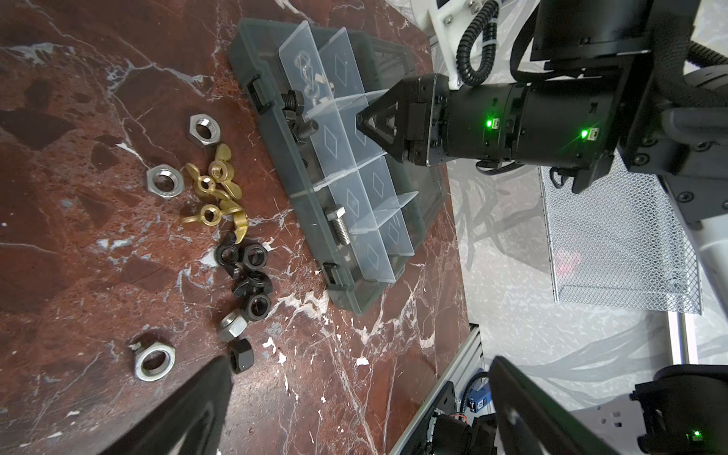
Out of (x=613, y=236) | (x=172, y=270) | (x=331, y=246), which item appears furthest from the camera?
(x=613, y=236)

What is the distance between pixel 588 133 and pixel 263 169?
274 millimetres

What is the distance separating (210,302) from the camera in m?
0.225

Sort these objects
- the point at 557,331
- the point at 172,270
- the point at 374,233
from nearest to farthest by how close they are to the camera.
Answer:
1. the point at 172,270
2. the point at 374,233
3. the point at 557,331

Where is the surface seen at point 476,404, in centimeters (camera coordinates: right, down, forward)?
(25.7, 37.5, 57.5)

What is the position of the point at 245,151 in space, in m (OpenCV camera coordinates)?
(-0.119, -0.071, 0.260)

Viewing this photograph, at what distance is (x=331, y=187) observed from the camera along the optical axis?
12.97 inches

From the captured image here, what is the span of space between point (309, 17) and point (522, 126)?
12.17 inches

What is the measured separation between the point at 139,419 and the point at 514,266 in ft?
2.289

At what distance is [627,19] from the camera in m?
0.137

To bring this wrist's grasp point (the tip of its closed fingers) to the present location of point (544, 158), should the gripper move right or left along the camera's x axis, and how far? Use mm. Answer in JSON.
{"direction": "right", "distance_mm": 134}

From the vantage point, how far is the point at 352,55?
0.308 m

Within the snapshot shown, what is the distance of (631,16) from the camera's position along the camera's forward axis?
0.136 meters

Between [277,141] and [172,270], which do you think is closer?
[172,270]

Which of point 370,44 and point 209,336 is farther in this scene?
point 370,44

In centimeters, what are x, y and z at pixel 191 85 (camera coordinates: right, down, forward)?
(-15.3, -11.7, 22.8)

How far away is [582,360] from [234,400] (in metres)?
0.710

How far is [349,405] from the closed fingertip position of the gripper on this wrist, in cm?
29.8

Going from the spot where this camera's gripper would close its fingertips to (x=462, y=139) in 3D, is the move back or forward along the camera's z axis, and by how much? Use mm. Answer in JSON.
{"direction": "forward", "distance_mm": 118}

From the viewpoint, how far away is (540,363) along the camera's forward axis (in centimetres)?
62.8

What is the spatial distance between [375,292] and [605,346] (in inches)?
22.37

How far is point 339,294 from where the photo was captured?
30.4 centimetres

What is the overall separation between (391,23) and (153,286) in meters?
0.553

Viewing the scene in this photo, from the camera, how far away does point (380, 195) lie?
1.216 ft

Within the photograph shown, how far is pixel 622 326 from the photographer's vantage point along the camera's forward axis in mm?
520

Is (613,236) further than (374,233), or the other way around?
(613,236)

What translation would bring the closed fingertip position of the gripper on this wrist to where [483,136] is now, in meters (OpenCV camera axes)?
(0.096, -0.117, 0.107)
